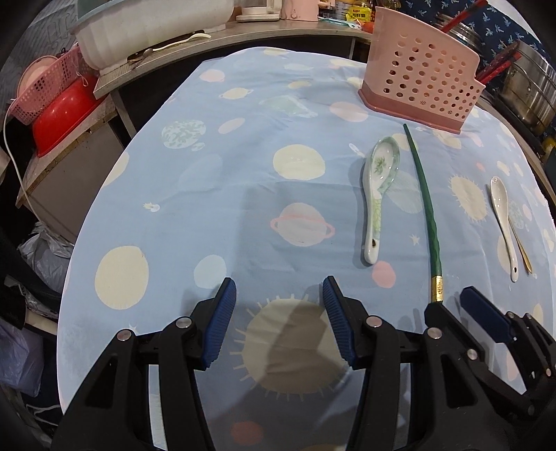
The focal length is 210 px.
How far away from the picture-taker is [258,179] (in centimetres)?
17.2

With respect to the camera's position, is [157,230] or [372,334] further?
[157,230]

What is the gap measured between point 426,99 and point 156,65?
438 millimetres

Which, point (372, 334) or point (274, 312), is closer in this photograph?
point (372, 334)

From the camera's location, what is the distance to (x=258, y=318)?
0.120 metres

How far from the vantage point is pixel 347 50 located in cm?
54.2

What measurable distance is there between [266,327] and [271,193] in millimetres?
99

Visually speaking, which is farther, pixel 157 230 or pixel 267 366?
pixel 157 230

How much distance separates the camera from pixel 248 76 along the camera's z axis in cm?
27.2

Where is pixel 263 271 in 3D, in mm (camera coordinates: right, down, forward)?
(-9, 29, 135)

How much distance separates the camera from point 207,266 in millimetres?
136

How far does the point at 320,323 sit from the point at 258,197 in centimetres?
10.2

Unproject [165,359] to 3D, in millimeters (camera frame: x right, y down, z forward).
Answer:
(-38, 45, 54)

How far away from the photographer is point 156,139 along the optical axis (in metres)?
0.197

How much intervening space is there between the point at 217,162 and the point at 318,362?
6.90 inches

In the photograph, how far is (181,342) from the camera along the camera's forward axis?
0.064 meters

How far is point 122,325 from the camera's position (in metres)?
0.110
